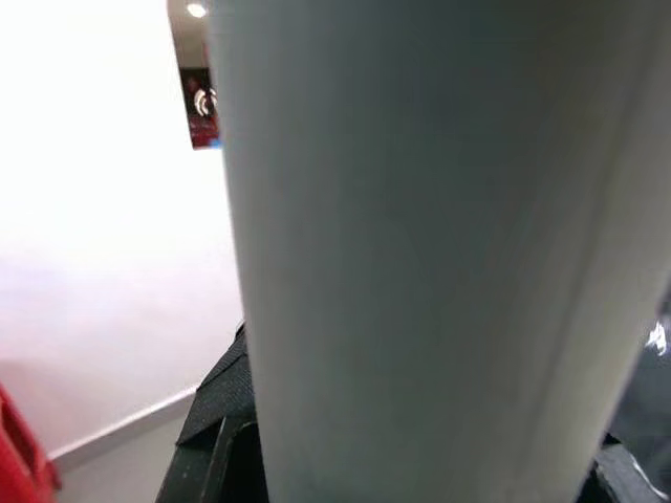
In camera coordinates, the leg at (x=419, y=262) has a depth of 37mm.
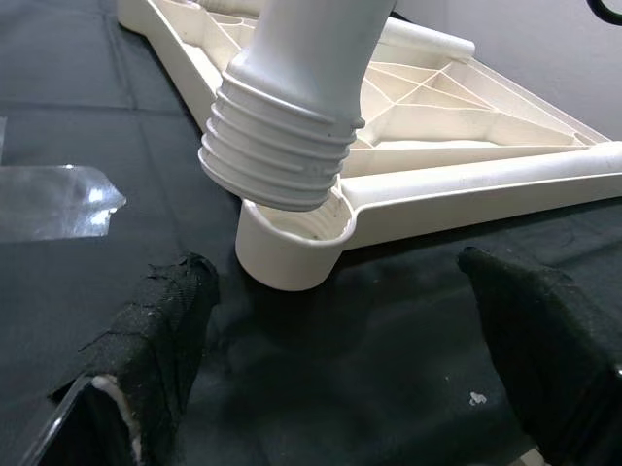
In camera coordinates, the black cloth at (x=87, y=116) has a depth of 243mm.
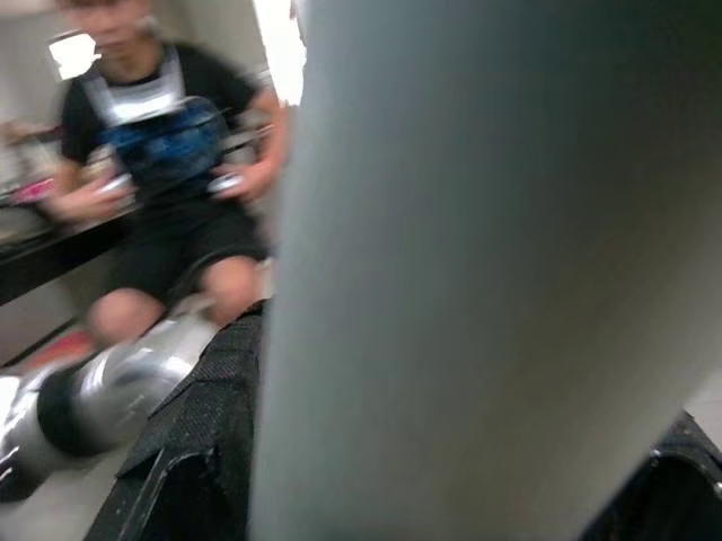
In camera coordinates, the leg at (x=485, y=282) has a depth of 41mm.
